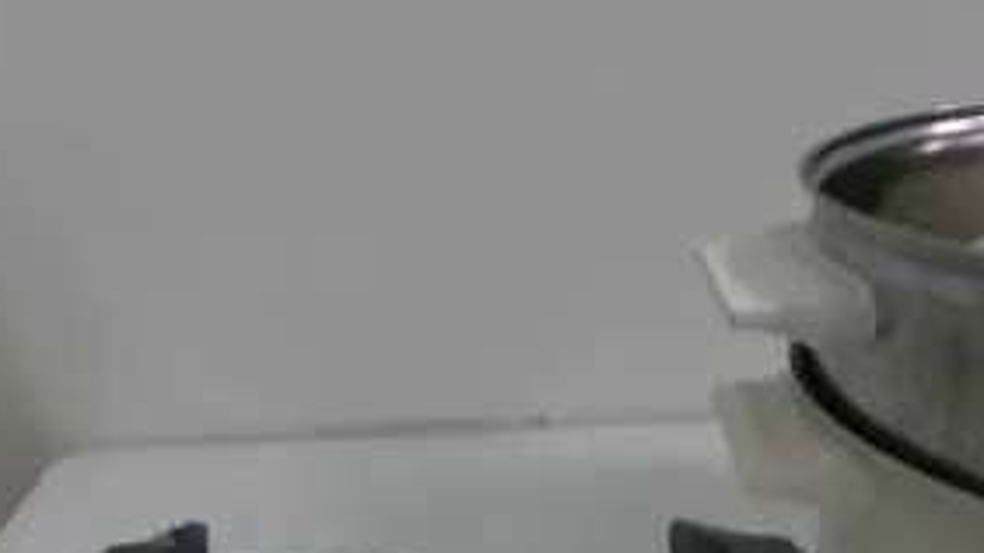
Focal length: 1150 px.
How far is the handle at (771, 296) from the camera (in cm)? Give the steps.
True size ≈ 4.1 cm
Endpoints: (725, 307), (855, 277)
Size in the image = √((855 − 725)² + (307 − 277)²) = 133 px
Distance from the camera = focal length × true size ÷ size in the image = 1150 × 4.1 ÷ 133 = 35.5 cm
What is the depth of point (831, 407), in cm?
38.4
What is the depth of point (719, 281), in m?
0.39
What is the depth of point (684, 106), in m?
0.69
